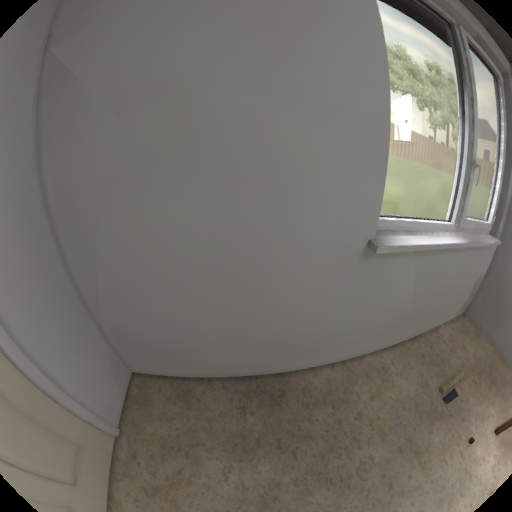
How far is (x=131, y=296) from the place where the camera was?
0.676 metres

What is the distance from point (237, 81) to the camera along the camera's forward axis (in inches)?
15.24

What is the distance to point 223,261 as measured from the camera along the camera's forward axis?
64.3 centimetres

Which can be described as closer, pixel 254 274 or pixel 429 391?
pixel 254 274

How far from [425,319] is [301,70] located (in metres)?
1.599

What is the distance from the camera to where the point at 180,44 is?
302mm

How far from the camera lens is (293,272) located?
0.693m

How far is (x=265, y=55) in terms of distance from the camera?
35.0 centimetres

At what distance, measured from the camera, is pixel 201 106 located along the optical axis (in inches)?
16.23

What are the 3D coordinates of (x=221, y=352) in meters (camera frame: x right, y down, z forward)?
(-0.165, 0.461, 0.883)

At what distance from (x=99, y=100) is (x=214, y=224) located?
1.806 feet

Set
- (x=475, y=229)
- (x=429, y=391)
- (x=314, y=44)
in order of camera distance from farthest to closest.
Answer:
(x=475, y=229)
(x=429, y=391)
(x=314, y=44)

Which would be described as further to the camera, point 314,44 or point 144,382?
point 144,382

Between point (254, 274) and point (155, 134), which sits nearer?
point (155, 134)

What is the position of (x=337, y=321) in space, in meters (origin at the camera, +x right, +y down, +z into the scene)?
(0.381, 0.306, 0.862)

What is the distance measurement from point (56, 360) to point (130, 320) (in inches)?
15.48

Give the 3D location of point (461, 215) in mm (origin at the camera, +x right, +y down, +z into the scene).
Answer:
(1212, -239, 735)

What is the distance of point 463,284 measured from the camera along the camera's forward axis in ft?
3.137

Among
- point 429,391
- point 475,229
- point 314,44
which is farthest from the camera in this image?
point 475,229

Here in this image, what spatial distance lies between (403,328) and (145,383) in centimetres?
165.4

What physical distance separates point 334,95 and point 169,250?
688 mm

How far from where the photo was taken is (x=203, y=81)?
376mm

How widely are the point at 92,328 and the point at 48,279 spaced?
13.69 inches
